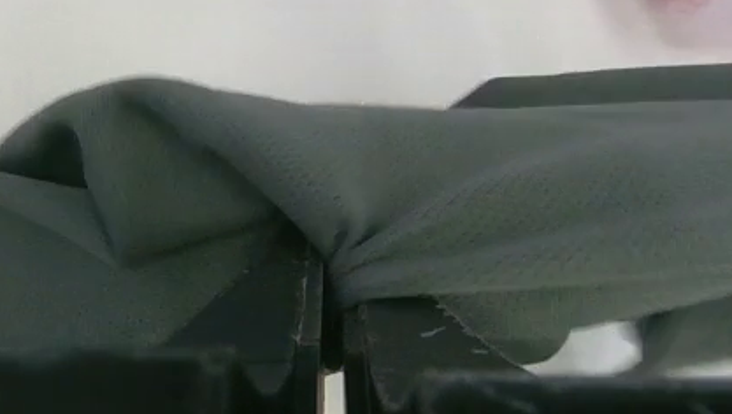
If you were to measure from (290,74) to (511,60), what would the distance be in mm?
161

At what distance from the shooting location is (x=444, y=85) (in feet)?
1.606

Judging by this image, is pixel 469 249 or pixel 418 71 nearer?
pixel 469 249

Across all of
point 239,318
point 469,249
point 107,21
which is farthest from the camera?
point 107,21

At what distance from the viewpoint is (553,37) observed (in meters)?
0.539

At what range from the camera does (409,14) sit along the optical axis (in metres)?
0.494

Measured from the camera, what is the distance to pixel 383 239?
4.38 inches

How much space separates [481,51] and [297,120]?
0.406 meters

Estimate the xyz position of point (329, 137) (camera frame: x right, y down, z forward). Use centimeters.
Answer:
(-0.6, -1.1, 12.2)

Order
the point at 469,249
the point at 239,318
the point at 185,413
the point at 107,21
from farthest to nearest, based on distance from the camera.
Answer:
the point at 107,21, the point at 469,249, the point at 239,318, the point at 185,413

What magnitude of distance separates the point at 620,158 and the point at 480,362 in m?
0.065

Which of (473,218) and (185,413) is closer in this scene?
(185,413)

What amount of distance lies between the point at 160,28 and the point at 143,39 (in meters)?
0.013

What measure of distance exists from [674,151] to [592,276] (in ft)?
0.101

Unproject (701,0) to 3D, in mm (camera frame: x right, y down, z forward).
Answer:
(259, -160, 582)

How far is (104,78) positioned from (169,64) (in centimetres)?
3.7

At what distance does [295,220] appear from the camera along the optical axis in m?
0.117

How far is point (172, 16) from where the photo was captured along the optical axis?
0.427 metres

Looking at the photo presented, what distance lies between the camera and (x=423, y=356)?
0.078 meters

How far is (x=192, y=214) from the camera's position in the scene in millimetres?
135

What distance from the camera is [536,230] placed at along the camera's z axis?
120 millimetres

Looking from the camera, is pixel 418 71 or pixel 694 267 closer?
pixel 694 267

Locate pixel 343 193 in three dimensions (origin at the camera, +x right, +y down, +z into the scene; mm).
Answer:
(-4, -2, 114)
